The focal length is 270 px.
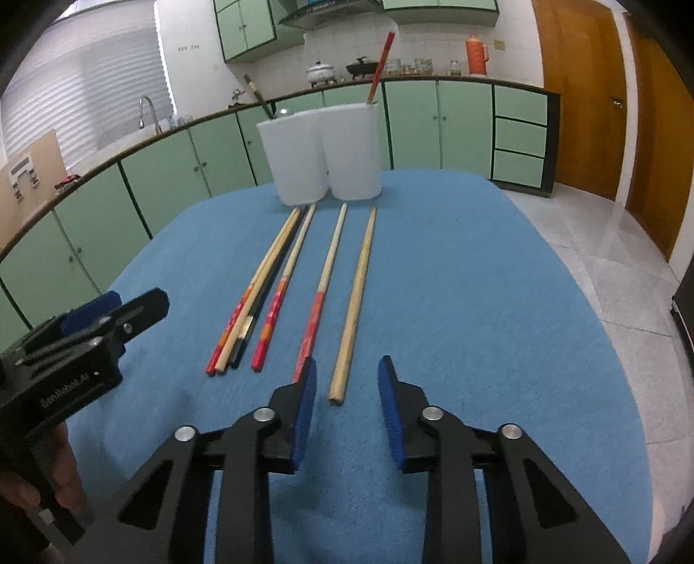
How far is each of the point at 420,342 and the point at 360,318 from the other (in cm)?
4.3

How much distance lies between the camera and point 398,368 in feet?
0.472

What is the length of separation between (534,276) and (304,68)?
2816mm

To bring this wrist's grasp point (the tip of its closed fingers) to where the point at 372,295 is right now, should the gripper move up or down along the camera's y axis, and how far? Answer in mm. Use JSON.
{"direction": "up", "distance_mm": 37}

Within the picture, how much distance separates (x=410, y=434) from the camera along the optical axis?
71 millimetres

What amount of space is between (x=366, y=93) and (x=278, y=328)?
6.384 feet

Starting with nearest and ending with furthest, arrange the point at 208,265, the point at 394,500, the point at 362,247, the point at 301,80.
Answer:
the point at 394,500 < the point at 362,247 < the point at 208,265 < the point at 301,80

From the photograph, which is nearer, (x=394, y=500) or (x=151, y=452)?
(x=394, y=500)

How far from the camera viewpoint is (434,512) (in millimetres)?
44

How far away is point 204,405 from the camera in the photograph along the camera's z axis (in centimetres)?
13.8

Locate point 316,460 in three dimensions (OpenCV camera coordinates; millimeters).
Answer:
(-15, 79, 110)

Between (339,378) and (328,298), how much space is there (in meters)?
0.073

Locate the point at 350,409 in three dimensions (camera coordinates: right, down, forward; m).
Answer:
(0.002, 0.059, 0.129)

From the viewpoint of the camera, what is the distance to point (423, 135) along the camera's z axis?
5.089 feet

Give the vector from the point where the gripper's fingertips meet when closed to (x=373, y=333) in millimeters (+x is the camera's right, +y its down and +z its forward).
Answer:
(16, -13, 37)

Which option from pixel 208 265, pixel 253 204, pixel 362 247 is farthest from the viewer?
pixel 253 204

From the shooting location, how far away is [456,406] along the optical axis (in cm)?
12.0

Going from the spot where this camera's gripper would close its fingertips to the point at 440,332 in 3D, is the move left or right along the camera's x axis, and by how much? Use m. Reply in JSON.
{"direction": "right", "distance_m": 0.056}

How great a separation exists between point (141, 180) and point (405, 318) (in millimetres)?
1567

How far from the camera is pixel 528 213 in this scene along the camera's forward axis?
1272 mm

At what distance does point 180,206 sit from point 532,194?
233.2 cm

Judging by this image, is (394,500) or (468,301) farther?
(468,301)

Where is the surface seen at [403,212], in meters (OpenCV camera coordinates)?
(0.064, -0.093, 0.286)

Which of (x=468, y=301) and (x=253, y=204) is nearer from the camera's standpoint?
(x=468, y=301)

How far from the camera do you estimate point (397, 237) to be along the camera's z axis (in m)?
0.247

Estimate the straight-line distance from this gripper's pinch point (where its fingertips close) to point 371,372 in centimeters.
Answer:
2.1

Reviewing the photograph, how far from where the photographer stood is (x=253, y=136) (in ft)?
5.555
